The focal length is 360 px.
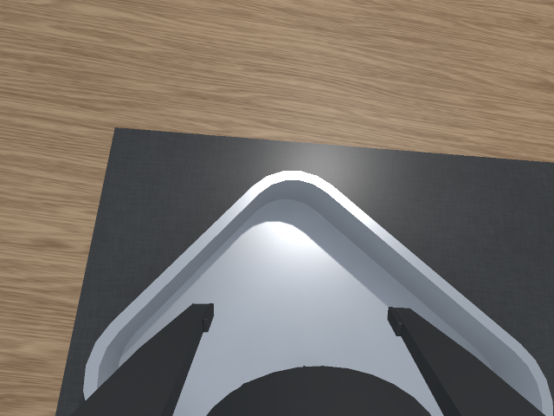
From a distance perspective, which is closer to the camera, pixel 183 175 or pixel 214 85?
pixel 183 175

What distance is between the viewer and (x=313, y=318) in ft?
0.804

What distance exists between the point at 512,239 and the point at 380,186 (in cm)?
11.4

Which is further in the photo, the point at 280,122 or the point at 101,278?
the point at 280,122

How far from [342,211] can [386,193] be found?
6.4 centimetres

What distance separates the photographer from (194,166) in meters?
0.276

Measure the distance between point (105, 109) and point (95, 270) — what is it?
130 millimetres

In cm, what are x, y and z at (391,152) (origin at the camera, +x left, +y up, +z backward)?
(-9.7, 4.7, -30.2)

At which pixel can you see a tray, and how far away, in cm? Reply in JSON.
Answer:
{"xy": [305, 301], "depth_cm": 24.8}

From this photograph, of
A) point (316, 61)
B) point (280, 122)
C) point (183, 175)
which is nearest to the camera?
point (183, 175)

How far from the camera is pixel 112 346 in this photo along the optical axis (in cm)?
20.1

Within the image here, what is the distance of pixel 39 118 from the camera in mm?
277

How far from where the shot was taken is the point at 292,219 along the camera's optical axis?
26.8 centimetres

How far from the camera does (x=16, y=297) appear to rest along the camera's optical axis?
232 millimetres

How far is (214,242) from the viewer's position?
0.749 feet

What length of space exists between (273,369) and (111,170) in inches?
7.24

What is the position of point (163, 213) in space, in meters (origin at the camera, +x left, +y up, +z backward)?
(0.083, -0.004, -0.261)

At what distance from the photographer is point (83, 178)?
0.264m
